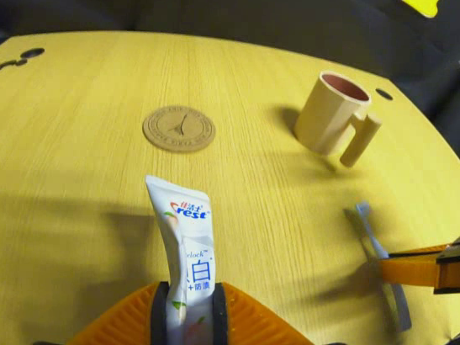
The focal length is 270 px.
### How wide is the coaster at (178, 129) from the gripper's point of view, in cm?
approx. 8.9 cm

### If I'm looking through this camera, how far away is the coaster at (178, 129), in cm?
approx. 32.1 cm

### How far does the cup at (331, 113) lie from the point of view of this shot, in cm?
approx. 28.7 cm

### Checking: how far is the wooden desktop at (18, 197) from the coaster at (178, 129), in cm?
approx. 20.3 cm

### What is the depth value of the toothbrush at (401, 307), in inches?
approx. 7.2 in

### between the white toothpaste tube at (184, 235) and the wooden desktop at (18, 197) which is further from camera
the wooden desktop

